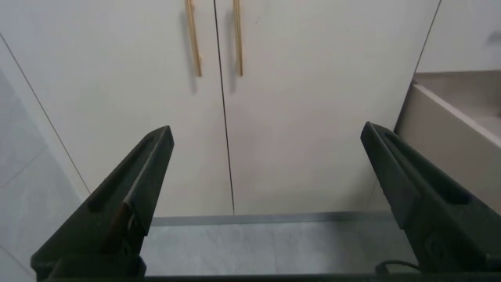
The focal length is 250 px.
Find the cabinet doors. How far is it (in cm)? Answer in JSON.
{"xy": [313, 94], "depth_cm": 53.6}
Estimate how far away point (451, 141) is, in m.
0.451
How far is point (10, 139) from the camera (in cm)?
51.2
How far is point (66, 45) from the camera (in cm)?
47.1
